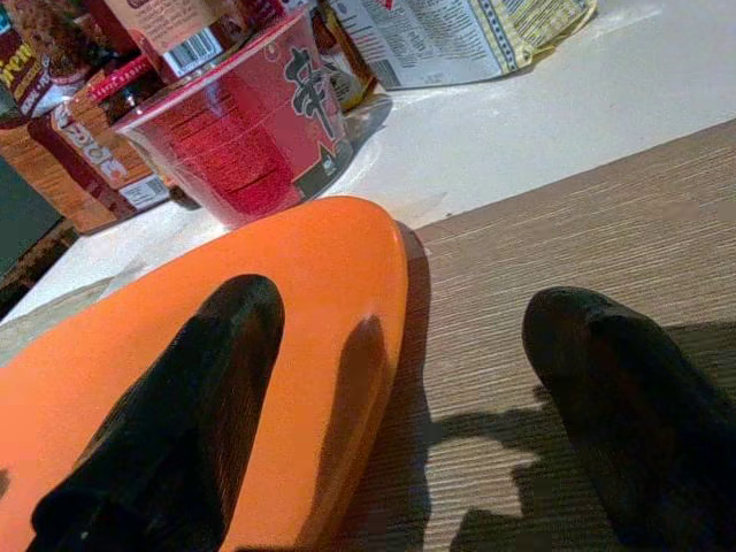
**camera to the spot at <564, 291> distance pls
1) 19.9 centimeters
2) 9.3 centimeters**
2)

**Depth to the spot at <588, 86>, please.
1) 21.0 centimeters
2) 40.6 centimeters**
1)

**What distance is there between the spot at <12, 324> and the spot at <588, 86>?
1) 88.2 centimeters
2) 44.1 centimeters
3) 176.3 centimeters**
2)

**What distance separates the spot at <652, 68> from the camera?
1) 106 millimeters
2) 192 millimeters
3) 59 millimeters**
2)

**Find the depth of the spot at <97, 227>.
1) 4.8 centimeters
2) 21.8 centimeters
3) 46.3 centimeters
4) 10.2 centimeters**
3)

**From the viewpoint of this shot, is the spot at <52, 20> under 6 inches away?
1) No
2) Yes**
1)

